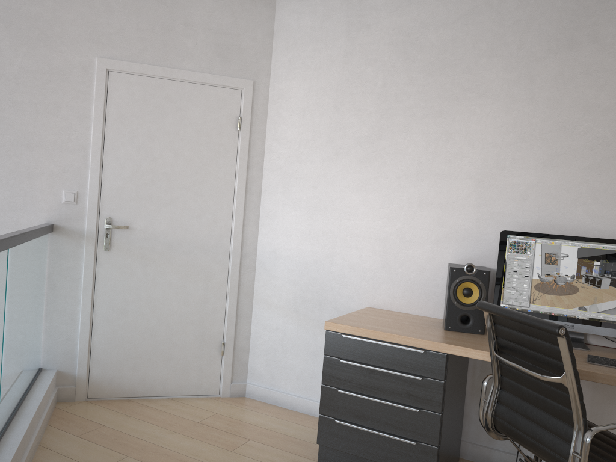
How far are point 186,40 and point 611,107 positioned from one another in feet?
8.13

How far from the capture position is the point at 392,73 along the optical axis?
10.4 feet

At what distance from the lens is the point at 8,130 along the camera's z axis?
3139mm

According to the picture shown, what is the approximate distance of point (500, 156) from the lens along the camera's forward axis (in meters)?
2.89

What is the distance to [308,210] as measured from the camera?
3.44 metres

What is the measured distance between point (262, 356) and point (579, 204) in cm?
214

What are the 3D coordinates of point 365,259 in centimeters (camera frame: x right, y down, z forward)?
(35, 17, 325)

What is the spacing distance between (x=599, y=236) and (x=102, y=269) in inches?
111

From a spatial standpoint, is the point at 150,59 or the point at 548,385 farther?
the point at 150,59

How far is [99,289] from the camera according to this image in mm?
3340

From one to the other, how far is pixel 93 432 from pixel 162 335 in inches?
28.6

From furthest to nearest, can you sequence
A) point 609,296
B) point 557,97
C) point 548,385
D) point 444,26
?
point 444,26 > point 557,97 > point 609,296 > point 548,385

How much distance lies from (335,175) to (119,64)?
150 cm

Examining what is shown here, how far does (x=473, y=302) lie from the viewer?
2.70m

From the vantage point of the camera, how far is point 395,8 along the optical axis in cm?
317

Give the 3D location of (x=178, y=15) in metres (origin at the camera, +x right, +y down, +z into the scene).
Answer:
(-0.82, -1.37, 3.38)

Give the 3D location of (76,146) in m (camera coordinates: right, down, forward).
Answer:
(-1.41, -0.52, 3.25)

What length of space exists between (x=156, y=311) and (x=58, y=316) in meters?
0.58

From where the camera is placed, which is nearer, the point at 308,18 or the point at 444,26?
the point at 444,26

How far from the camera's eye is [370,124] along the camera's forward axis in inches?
128

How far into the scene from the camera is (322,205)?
339cm

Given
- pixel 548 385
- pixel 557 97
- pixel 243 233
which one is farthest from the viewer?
pixel 243 233

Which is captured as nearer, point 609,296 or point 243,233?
point 609,296
